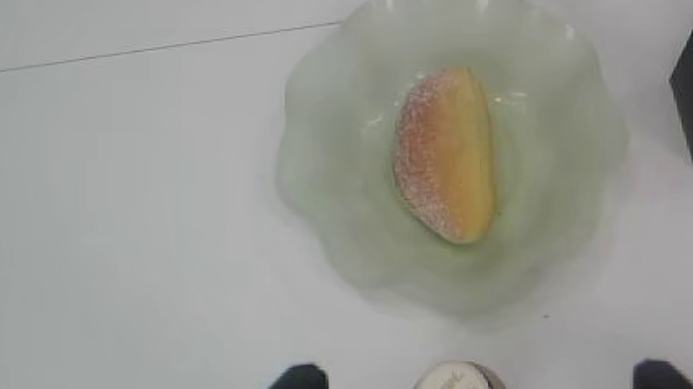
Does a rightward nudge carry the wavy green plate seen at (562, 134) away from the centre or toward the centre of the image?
away from the centre
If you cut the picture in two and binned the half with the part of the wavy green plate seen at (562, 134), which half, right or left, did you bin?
right
